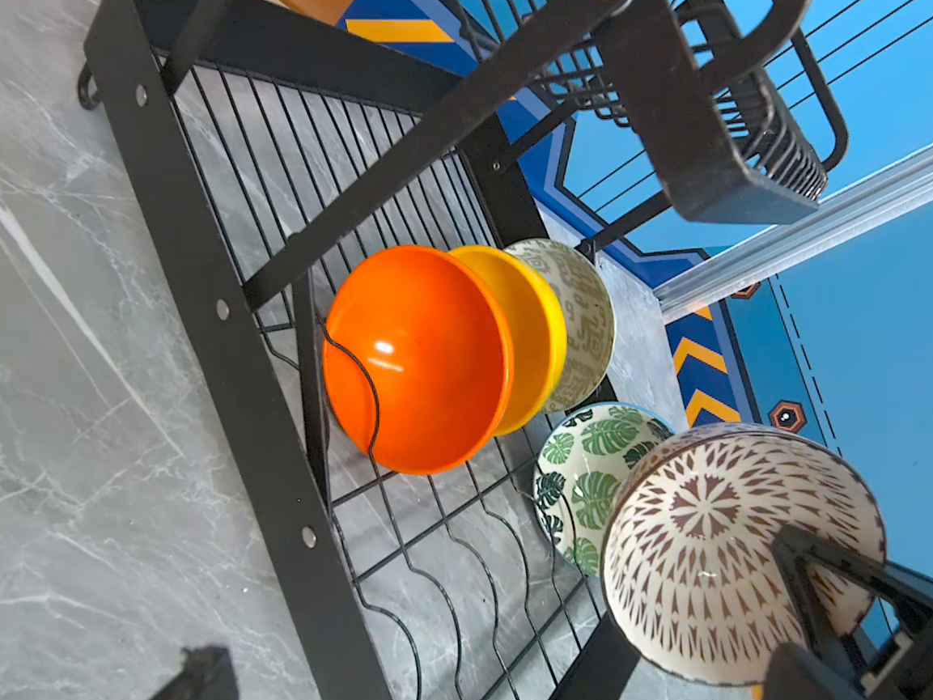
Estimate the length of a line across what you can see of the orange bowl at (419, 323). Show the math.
Real size ≈ 11.2 cm
Opposite edges: (408, 473), (428, 248)
Size in pixels = √((428 - 408)² + (473 - 248)²) = 226 px
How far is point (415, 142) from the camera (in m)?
0.16
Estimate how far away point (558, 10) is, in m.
0.13
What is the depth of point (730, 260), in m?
0.79
